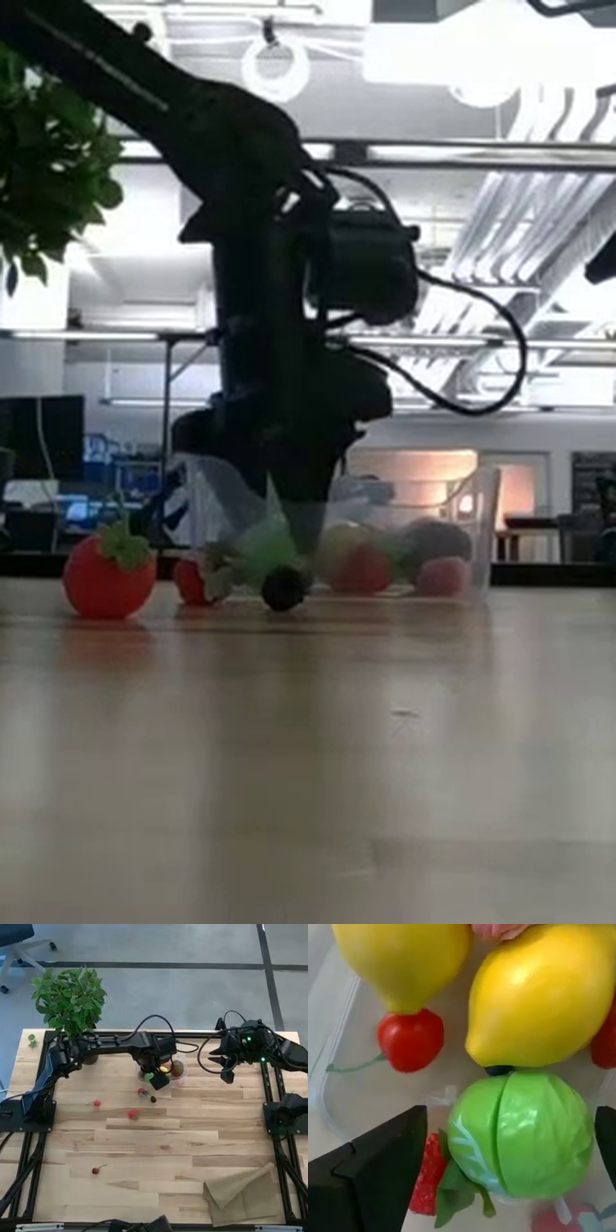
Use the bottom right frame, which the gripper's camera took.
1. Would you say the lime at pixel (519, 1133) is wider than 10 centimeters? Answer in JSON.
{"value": false}
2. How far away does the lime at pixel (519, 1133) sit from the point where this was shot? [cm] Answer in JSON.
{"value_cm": 9.4}
